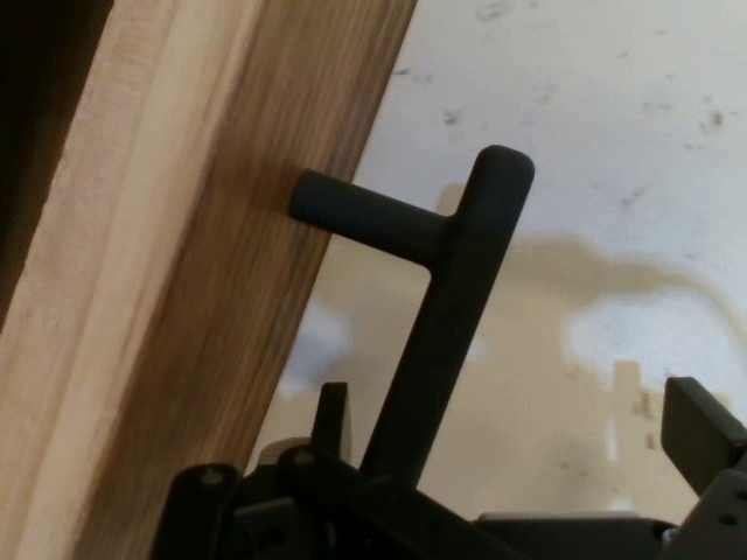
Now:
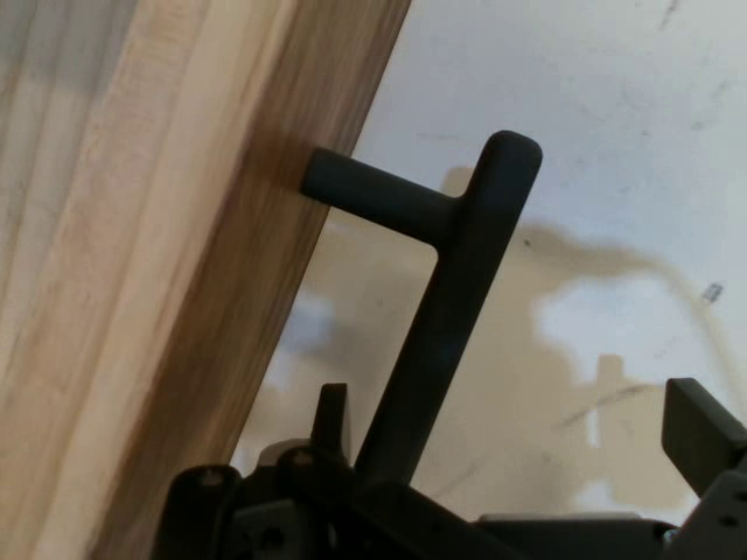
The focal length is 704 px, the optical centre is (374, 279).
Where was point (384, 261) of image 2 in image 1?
out of view
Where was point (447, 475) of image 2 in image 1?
out of view
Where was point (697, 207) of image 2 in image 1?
out of view
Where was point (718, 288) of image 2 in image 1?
out of view
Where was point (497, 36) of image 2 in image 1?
out of view
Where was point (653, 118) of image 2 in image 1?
out of view
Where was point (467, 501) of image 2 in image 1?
out of view
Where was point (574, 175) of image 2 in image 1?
out of view
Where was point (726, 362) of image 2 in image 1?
out of view
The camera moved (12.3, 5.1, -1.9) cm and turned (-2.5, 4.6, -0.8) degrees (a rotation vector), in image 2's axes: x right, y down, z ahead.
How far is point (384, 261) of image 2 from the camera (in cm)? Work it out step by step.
In image 1: out of view, so can't triangulate
Depth ≈ 25.0 cm
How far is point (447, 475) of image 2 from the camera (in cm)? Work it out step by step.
In image 1: out of view, so can't triangulate
Depth ≈ 24.8 cm
